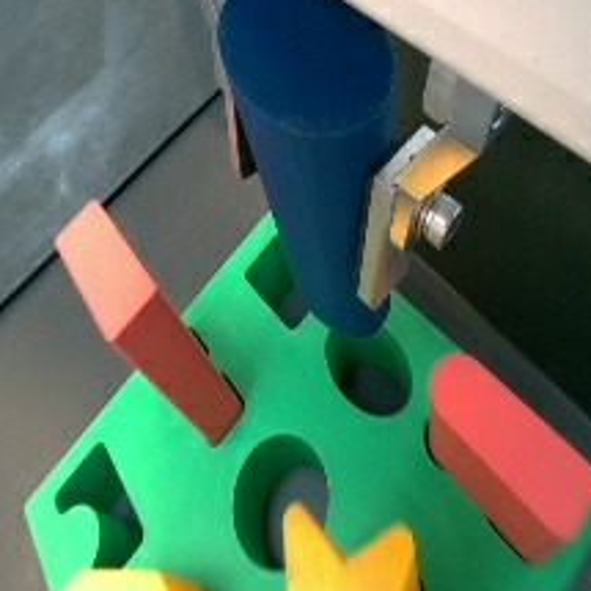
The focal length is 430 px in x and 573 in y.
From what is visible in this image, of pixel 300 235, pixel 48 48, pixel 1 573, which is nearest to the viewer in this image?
pixel 300 235

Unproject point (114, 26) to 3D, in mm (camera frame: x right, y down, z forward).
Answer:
(-184, -205, 431)

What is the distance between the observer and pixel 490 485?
17.0cm

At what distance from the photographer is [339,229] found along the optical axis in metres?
0.13

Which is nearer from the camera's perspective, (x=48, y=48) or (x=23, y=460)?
(x=23, y=460)

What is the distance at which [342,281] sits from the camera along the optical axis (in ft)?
0.51

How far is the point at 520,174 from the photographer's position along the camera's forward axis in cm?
22.2

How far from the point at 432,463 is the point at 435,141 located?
14.6 cm

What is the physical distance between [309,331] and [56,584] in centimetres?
18.0

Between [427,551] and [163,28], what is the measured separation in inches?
17.01

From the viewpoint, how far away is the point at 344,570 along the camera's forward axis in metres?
0.11

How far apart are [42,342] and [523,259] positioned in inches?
15.30

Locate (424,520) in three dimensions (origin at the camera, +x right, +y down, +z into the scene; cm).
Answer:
(6.2, 8.1, 20.5)

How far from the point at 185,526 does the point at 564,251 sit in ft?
0.75

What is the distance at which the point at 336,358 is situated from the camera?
0.908 feet

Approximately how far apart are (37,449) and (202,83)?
0.30 meters

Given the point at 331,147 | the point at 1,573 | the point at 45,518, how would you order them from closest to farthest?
the point at 331,147, the point at 45,518, the point at 1,573

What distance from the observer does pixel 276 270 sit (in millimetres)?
315

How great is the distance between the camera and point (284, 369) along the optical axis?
256 mm

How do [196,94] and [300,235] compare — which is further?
[196,94]

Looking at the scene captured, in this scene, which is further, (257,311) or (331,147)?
(257,311)

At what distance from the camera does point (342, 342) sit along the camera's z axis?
0.27 meters

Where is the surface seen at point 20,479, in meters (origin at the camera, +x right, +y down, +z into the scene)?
(-0.216, 0.109, 0.334)
